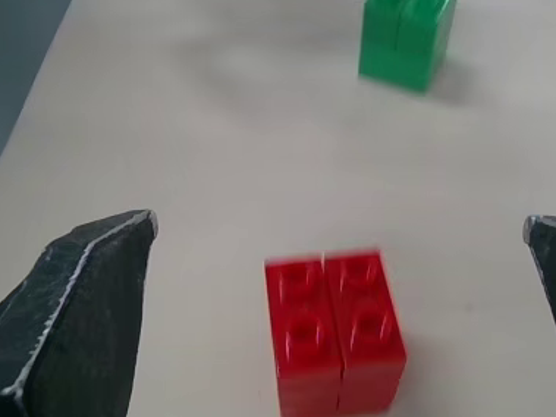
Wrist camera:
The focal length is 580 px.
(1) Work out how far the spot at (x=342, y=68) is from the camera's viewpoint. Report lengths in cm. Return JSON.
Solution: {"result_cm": 25.6}
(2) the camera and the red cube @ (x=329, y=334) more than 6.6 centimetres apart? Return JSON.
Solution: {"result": true}
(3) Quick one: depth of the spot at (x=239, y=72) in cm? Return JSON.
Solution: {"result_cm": 25.7}
